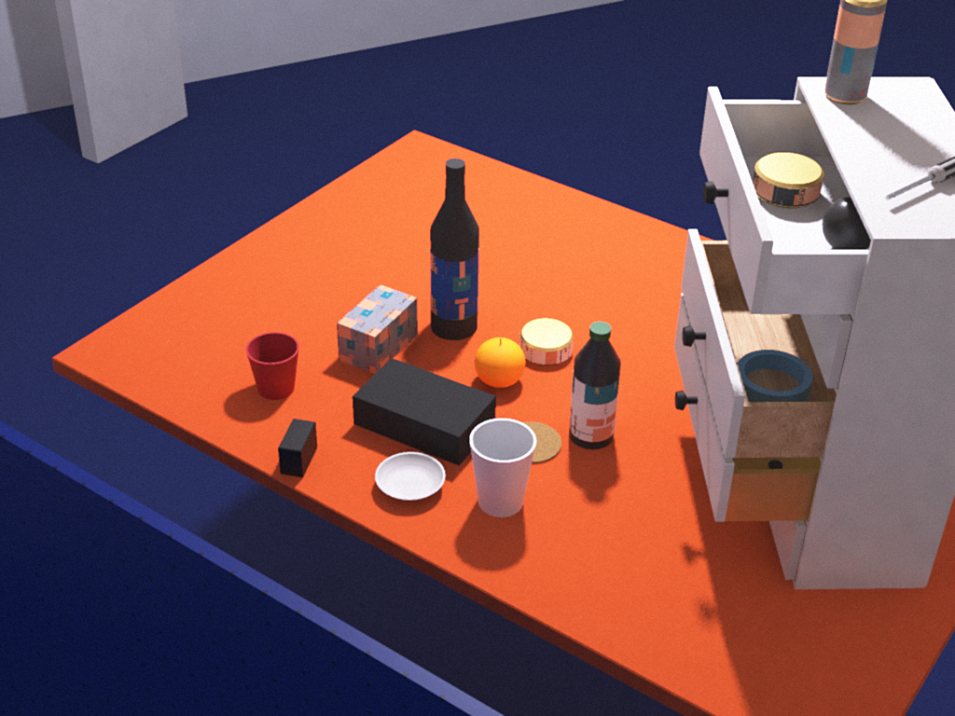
Say the depth of the ball at (x=845, y=227).
(A) 3.22 m
(B) 1.61 m
(C) 0.81 m
B
Say the depth of the block at (x=297, y=447).
(A) 1.02 m
(B) 1.94 m
B
Say the depth of the spot at pixel (x=241, y=103).
(A) 0.52 m
(B) 2.29 m
(C) 1.09 m
(D) 4.80 m
D
Say the depth of the bowl at (x=409, y=475).
(A) 3.64 m
(B) 12.42 m
(C) 1.97 m
(D) 6.72 m
C
Say the depth of the screwdriver at (x=933, y=175).
(A) 0.33 m
(B) 0.15 m
(C) 1.57 m
(D) 0.71 m
C
